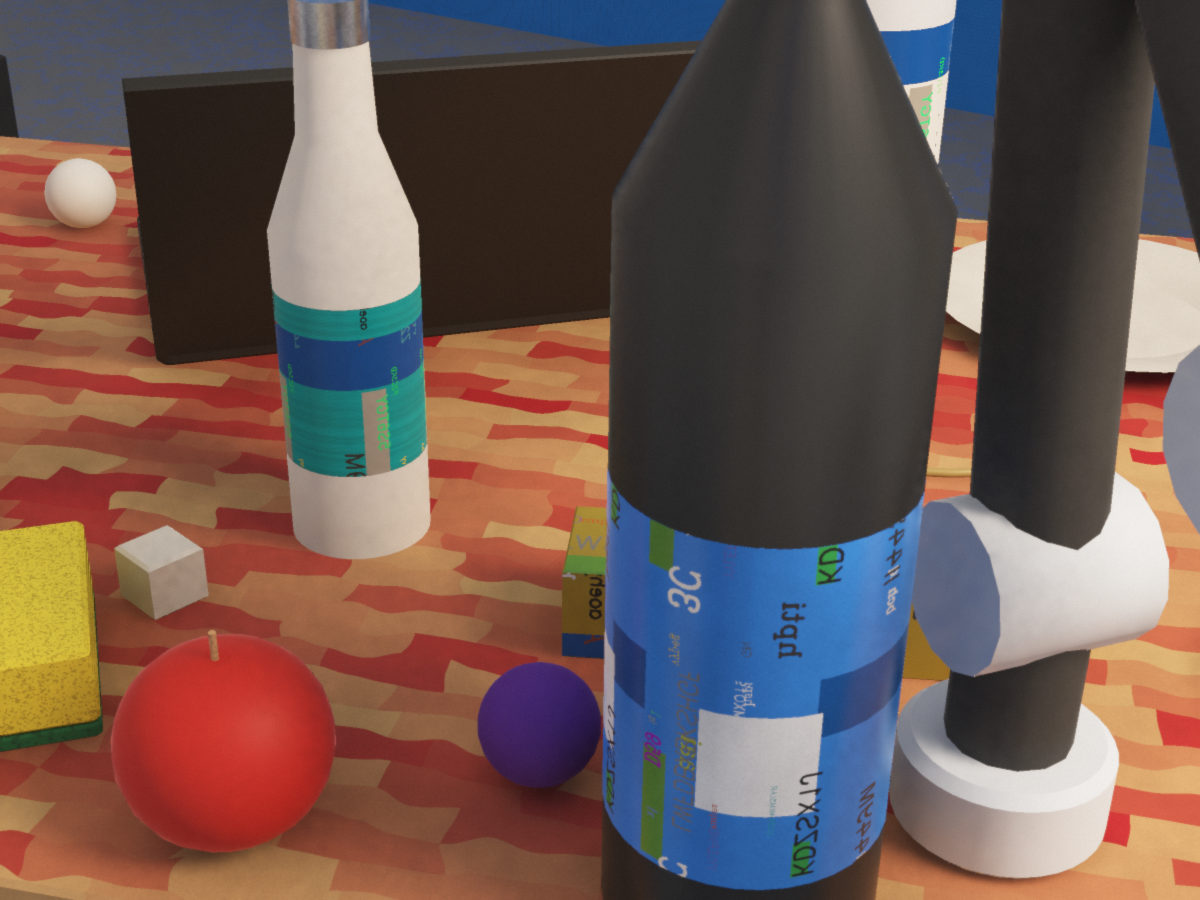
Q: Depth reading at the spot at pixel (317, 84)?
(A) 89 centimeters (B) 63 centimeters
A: B
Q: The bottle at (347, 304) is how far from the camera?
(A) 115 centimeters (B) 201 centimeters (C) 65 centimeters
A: C
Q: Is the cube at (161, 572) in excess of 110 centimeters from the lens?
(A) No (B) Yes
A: A
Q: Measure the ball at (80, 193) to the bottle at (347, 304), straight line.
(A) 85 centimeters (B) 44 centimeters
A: B
